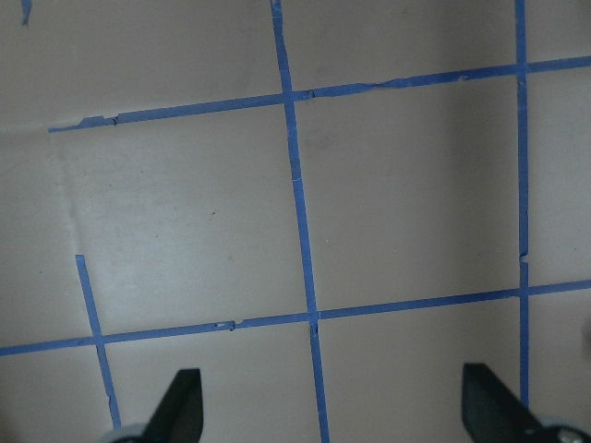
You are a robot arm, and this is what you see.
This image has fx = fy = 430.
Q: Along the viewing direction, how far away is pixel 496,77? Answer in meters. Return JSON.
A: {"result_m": 0.44}
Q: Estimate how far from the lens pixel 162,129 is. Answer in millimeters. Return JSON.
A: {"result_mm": 446}
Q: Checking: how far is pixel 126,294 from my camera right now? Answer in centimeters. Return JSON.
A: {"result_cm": 48}
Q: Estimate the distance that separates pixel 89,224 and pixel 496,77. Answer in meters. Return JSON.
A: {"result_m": 0.46}
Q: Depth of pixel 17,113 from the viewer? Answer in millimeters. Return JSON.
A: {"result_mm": 441}
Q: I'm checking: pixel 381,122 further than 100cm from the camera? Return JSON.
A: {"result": false}
